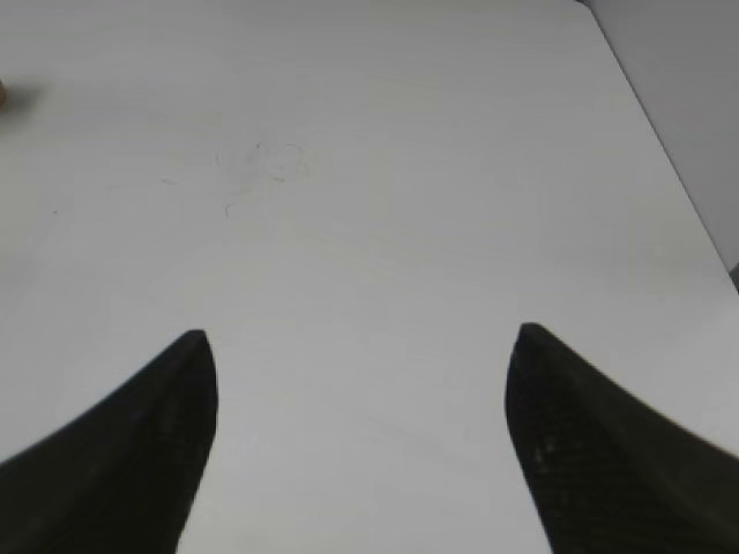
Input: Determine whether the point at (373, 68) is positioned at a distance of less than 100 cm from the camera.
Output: Yes.
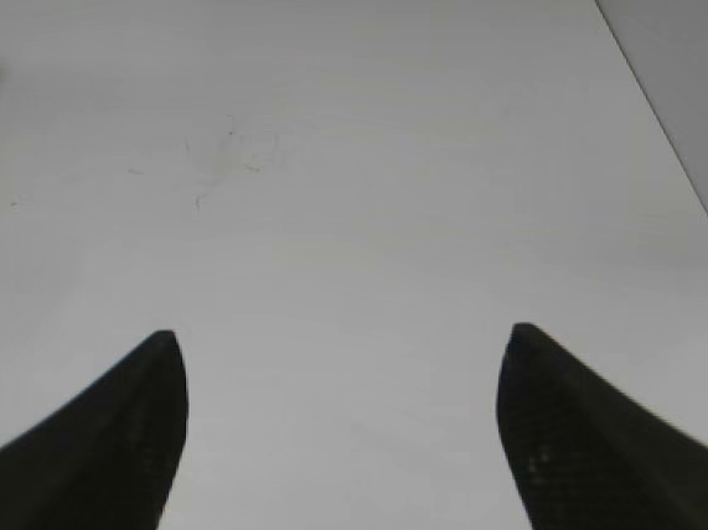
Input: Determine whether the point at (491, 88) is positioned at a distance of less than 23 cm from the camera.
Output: No.
